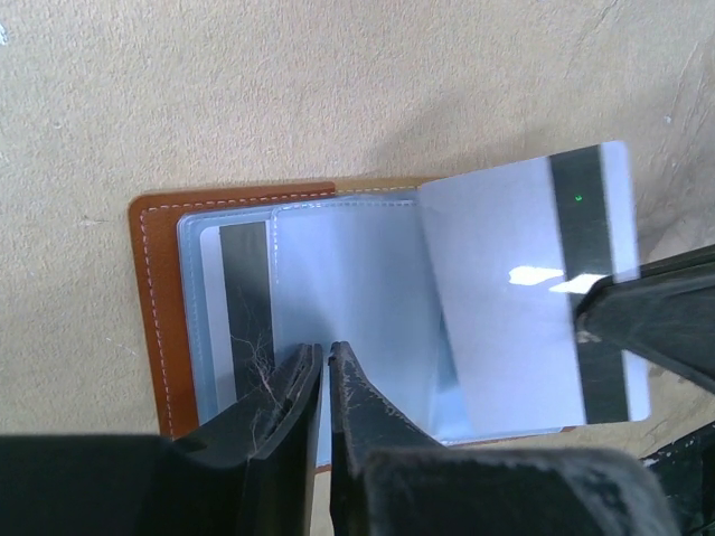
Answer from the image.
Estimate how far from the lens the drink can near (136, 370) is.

I can't tell, because I don't see any drink can.

Give a pixel on a credit card, and its distance along the optical axis in centimeters.

(505, 300), 14 centimetres

